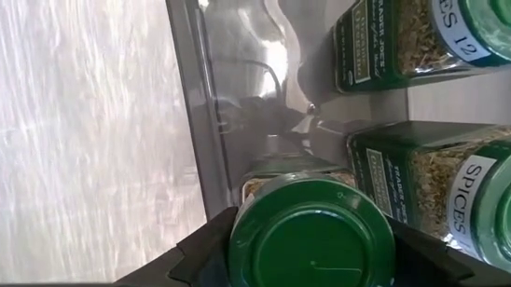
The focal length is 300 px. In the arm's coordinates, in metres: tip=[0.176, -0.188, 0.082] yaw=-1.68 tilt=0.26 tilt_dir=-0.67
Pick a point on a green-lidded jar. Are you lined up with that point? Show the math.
Green-lidded jar: pixel (311, 256)
Where the gripper would land: (302, 220)
Error right in the image ≈ -0.004 m
Error up in the image ≈ 0.001 m
Image right, in the arm's axes = (cos(yaw), sin(yaw)) = (cos(-1.68), sin(-1.68)) = (-0.109, -0.994)
Image up, in the arm's axes = (-sin(yaw), cos(yaw)) = (0.994, -0.109)
Move = error right × image right + error up × image up = -0.004 × (-0.109, -0.994) + 0.001 × (0.994, -0.109) = (0.001, 0.004) m
Goal = tip + move = (0.176, -0.188) + (0.001, 0.004) = (0.177, -0.184) m
Length of the move = √(0.001² + 0.004²) = 0.004 m
Lined up (within 0.02 m)? 0.004 < 0.02, so yes
